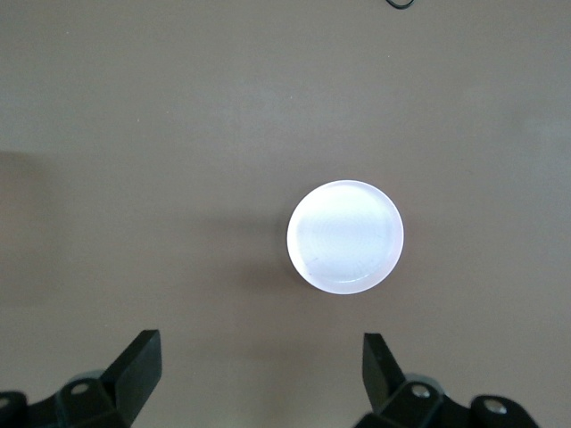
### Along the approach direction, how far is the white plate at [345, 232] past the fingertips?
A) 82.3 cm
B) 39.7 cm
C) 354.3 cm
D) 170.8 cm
B

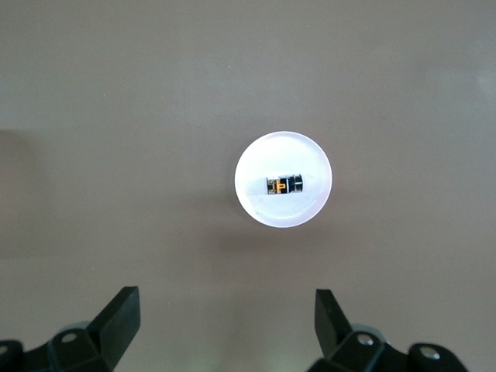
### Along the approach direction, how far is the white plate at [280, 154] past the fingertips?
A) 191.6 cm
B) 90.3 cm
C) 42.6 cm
C

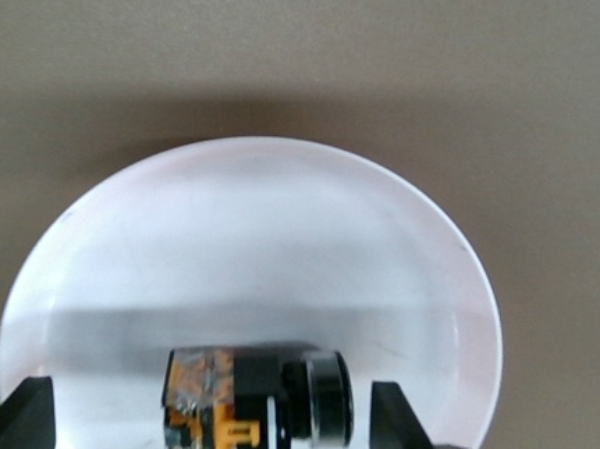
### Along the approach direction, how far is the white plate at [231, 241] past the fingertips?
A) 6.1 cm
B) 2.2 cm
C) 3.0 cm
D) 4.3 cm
D

